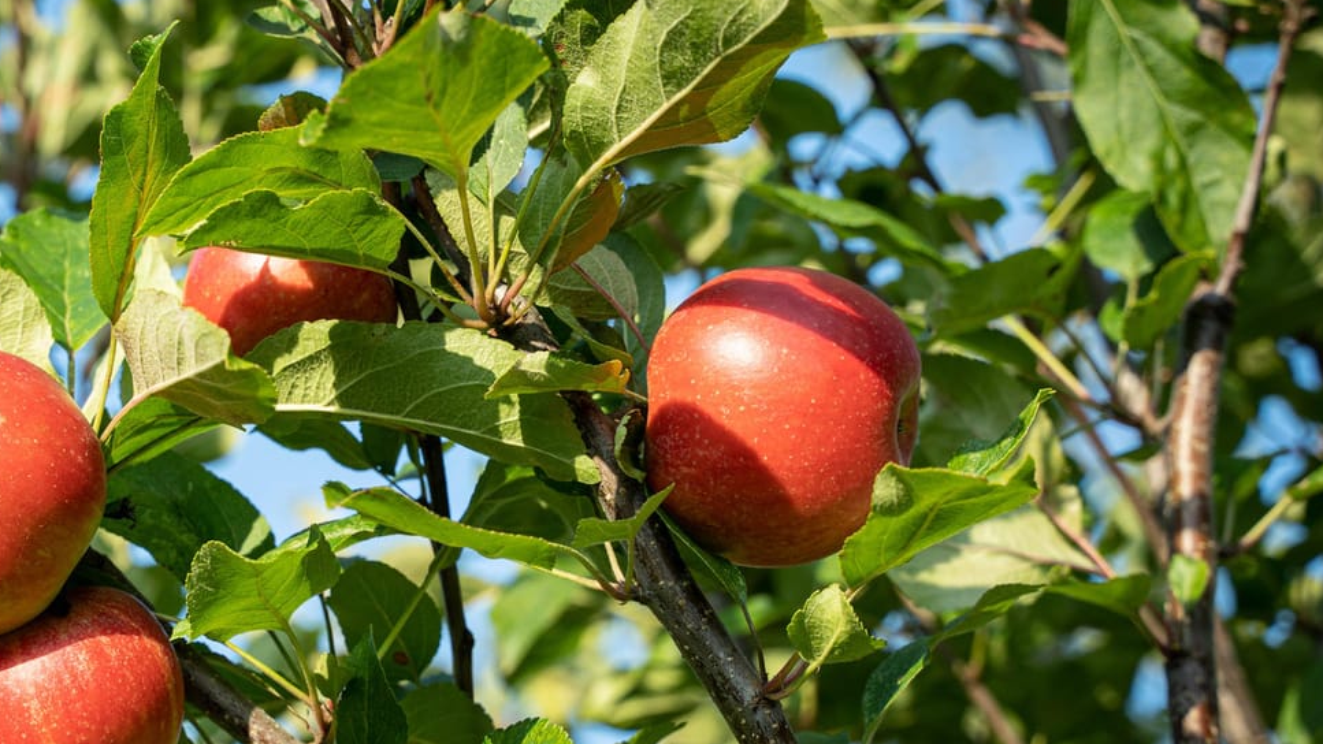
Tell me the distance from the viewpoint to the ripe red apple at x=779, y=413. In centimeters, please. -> The depth is 53.3 cm.
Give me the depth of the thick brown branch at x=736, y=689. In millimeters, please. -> Roughly 524 mm from the viewpoint.
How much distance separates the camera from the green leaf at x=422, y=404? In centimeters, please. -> That's 52.0 cm.
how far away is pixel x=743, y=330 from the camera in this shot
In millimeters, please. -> 539 mm or so.
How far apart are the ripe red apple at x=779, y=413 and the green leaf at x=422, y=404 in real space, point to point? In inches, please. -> That's roughly 3.5 in.
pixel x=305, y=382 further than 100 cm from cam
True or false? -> False
